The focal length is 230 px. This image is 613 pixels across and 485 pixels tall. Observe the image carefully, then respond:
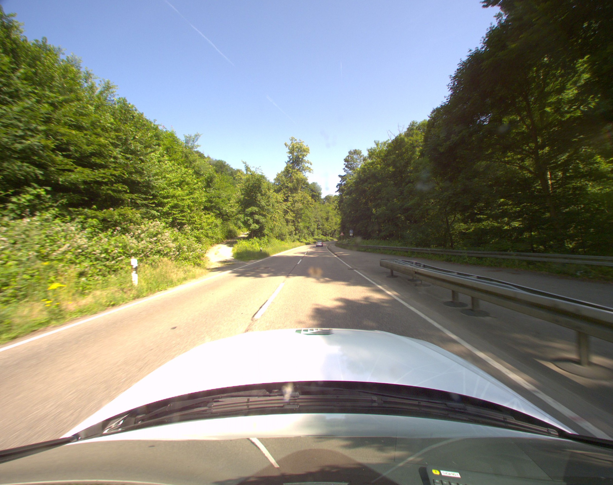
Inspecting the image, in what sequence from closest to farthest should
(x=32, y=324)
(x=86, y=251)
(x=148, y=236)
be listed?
(x=32, y=324) < (x=86, y=251) < (x=148, y=236)

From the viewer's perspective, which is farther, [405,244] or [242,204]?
[242,204]

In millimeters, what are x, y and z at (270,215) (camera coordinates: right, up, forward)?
(-5955, 3704, 33811)

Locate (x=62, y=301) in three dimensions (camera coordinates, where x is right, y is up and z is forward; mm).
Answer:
(-5629, -1350, 5208)

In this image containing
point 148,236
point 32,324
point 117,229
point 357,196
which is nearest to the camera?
point 32,324

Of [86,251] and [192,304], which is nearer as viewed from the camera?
[192,304]

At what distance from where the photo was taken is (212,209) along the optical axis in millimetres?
34974

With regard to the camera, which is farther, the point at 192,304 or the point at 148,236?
the point at 148,236

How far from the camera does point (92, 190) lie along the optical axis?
35.1ft

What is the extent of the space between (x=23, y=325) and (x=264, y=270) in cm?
917

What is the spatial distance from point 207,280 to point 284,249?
27.4 m

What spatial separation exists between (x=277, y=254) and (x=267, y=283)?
19198 millimetres

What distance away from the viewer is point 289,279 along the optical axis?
969cm

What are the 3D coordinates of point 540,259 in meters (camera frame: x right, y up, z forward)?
(9.50, -0.73, 9.48)

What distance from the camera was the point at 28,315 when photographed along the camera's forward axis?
4.40 m

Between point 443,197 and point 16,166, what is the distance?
1883 cm

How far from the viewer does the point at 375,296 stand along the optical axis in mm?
6368

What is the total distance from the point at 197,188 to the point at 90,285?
13.3m

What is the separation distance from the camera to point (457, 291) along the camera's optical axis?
4.70 meters

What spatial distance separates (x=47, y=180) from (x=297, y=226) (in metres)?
66.6

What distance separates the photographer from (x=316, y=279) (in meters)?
9.48

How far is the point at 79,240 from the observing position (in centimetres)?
819

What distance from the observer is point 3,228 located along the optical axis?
21.5ft
